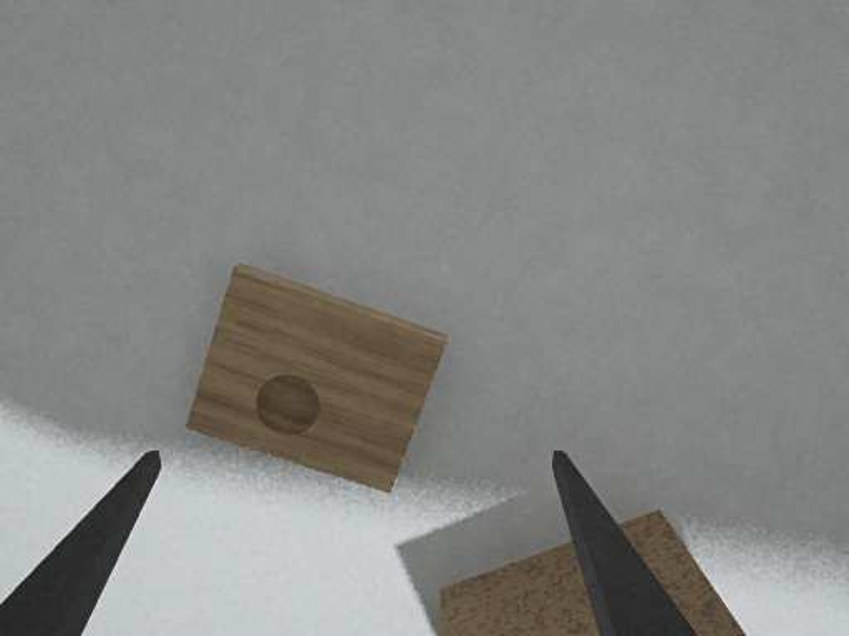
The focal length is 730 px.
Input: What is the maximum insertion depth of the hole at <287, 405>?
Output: 0.6 cm
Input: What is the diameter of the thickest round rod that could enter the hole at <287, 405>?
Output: 1.8 cm
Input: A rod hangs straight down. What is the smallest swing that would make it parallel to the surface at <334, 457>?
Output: 90°
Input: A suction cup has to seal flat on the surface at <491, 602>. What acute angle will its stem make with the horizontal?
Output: 0°
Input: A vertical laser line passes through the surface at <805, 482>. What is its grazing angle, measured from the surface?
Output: 90°
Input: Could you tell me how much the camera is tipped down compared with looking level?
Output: 77°
